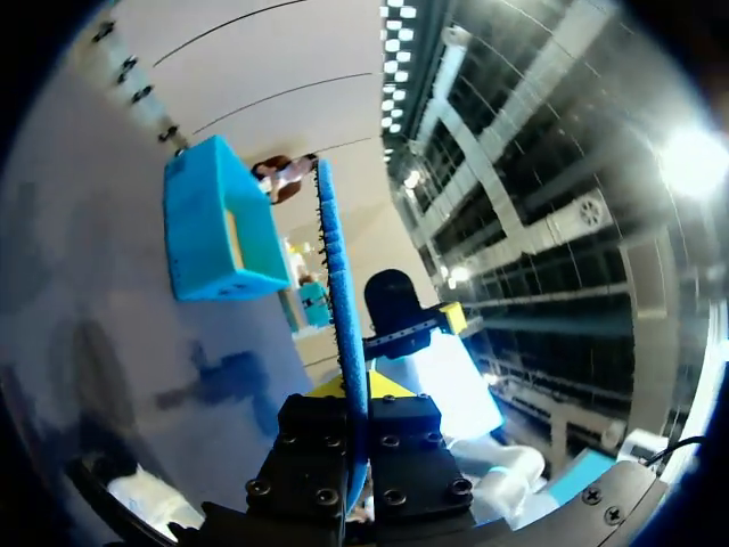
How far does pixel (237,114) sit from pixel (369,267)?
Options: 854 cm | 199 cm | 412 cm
199 cm

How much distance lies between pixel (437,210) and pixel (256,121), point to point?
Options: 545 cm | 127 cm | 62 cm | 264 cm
545 cm

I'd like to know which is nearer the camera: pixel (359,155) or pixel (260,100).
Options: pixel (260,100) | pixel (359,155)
pixel (260,100)

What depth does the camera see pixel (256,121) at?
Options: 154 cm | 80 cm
154 cm

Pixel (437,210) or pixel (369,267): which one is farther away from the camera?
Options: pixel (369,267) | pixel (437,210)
pixel (437,210)

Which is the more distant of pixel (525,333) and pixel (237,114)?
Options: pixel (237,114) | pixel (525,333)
pixel (525,333)

